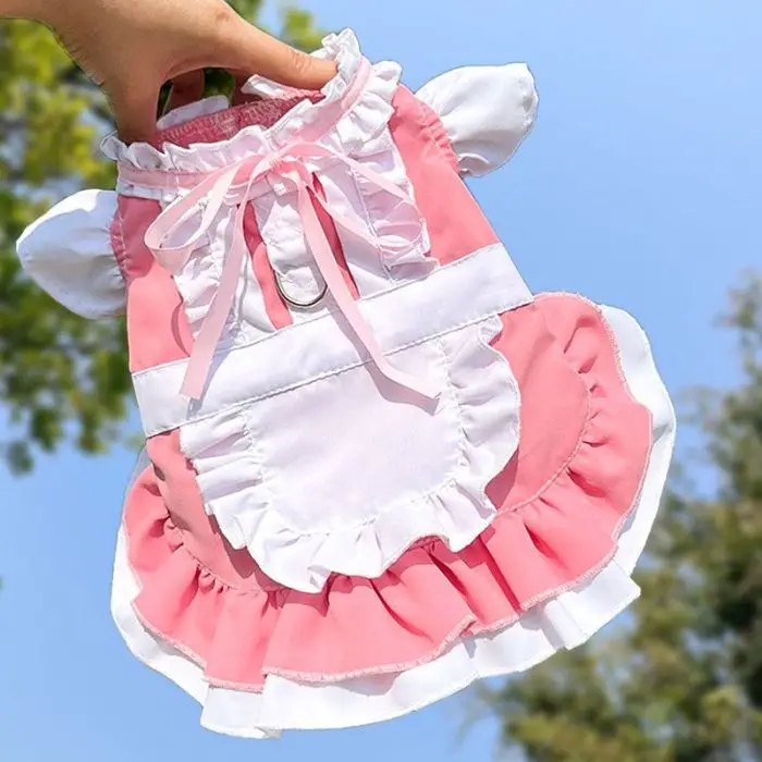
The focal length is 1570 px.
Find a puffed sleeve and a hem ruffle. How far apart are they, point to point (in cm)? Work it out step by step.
Puffed sleeve: pixel (76, 255), depth ≈ 69.3 cm
Hem ruffle: pixel (414, 579), depth ≈ 68.2 cm
Difference in the image plane ≈ 20.6 cm
Depth difference = 69.3 − 68.2 = 1.1 cm
Straight-line distance = √(difference in the image plane² + depth difference²) = √(20.6² + 1.1²) = 20.6 cm
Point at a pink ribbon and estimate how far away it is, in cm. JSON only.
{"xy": [316, 241], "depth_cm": 67.7}
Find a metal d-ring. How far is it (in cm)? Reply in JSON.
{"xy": [294, 300], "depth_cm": 69.0}
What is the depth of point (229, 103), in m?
0.709
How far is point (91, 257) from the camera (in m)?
0.696
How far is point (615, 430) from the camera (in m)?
0.712
